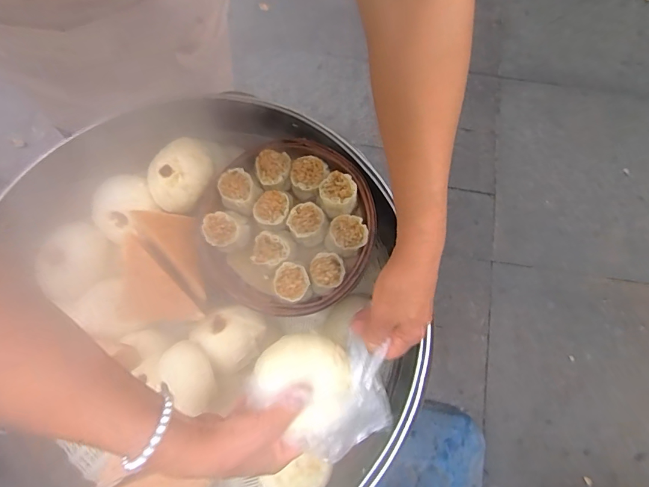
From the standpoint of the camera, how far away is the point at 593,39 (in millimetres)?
1279

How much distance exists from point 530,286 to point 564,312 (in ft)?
0.380

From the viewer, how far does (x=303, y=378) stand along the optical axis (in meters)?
0.374

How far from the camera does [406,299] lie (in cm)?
33.2

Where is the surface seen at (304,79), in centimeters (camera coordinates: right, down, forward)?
(-6.9, -57.3, 135.6)

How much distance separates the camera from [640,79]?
1.248 m

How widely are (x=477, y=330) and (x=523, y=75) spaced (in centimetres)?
86.3

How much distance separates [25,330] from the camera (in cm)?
24.9

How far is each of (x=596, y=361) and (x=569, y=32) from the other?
3.444ft

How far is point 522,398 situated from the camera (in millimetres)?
1034

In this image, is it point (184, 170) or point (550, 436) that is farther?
point (550, 436)

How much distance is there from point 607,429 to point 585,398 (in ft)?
0.294

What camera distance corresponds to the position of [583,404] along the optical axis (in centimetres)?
103.5

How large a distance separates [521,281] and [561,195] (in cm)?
30.6

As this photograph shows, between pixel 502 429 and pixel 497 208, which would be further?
pixel 497 208

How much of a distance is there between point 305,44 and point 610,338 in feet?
4.282

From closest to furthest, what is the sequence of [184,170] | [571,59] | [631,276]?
[184,170], [631,276], [571,59]

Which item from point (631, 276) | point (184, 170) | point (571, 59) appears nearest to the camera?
point (184, 170)

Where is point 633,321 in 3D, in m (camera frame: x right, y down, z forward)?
(0.869, 0.219, 1.099)

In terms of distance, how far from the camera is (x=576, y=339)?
3.541 ft

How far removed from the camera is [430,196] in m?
0.299

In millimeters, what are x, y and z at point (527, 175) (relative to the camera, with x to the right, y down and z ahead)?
(625, -210, 1190)
